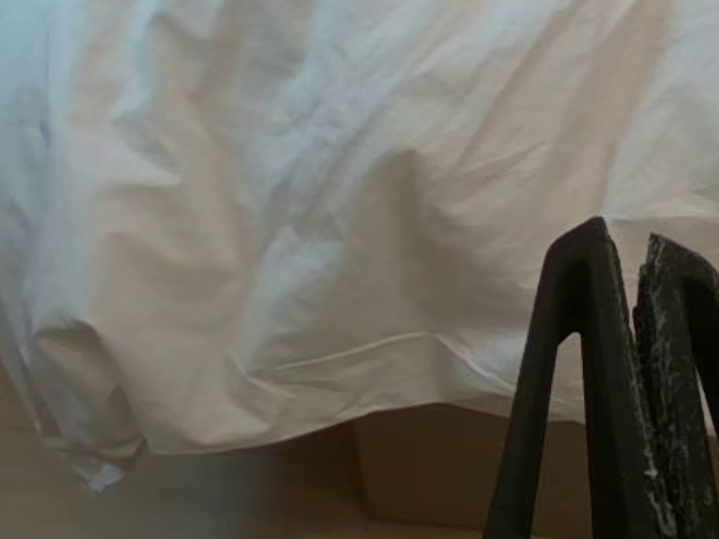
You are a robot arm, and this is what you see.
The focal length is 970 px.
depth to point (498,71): 18.3 inches
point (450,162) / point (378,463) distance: 17.3 inches
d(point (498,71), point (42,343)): 10.5 inches
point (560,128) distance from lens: 18.3 inches
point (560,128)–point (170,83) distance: 8.0 inches
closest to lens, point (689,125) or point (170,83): Point (689,125)
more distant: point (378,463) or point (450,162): Point (378,463)
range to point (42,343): 21.0 inches
